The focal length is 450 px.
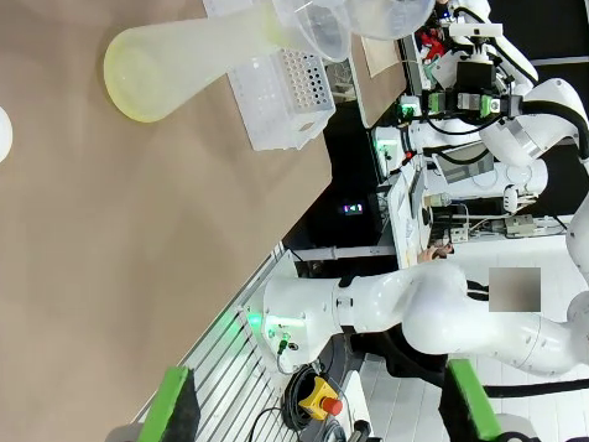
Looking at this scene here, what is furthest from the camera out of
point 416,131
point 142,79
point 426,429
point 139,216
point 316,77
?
point 426,429

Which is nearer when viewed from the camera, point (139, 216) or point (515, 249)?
point (139, 216)

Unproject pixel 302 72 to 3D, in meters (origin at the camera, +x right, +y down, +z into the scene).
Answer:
(0.011, -0.236, 0.687)

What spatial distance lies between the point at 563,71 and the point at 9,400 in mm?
5234

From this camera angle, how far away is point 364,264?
262.1 centimetres

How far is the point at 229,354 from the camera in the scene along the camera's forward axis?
2.566 feet

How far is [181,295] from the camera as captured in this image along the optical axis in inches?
18.84

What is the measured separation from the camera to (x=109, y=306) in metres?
0.38

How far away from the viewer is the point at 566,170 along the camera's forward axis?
4.37 meters

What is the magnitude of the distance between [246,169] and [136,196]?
227 millimetres

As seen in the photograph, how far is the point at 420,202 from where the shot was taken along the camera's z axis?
2.46 m

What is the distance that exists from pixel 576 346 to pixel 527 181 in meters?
3.93

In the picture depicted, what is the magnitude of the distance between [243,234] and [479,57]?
1.356 ft

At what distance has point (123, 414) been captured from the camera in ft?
1.22

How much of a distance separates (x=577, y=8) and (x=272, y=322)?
4.87 metres

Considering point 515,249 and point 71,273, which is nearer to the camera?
point 71,273

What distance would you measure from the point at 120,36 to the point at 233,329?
21.93 inches

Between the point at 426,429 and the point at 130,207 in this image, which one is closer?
the point at 130,207

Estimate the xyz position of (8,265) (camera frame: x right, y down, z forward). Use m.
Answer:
(-0.219, 0.030, 0.293)

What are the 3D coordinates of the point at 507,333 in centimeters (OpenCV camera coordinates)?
(36.4, 19.0, 68.8)

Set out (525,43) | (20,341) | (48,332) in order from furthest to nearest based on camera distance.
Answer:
(525,43) → (48,332) → (20,341)

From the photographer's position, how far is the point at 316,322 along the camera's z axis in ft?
2.76

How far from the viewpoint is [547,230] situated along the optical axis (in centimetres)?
437.6
